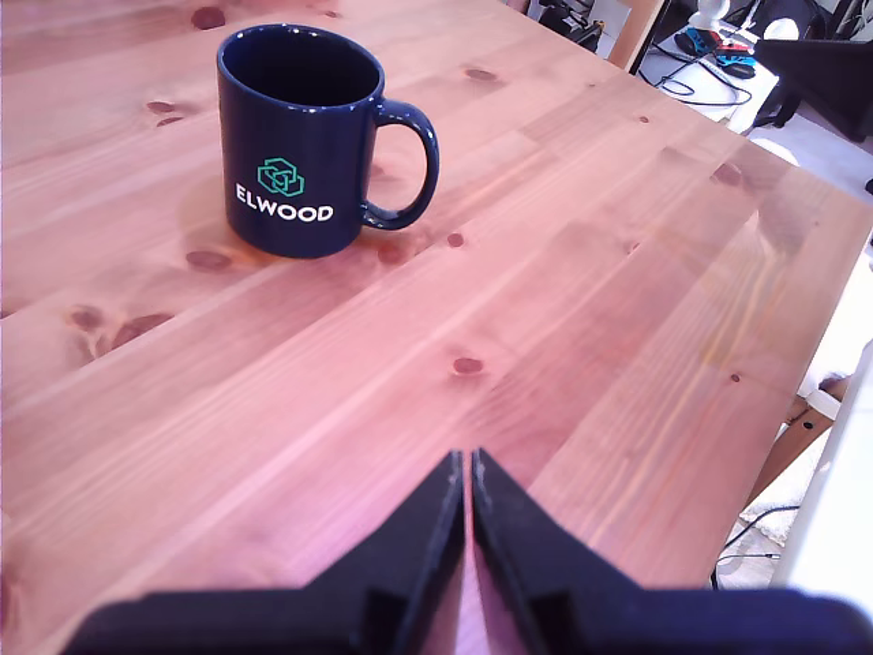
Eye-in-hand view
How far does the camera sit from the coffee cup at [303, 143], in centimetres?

around 30.1 cm

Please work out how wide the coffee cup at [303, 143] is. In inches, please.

around 4.5 in

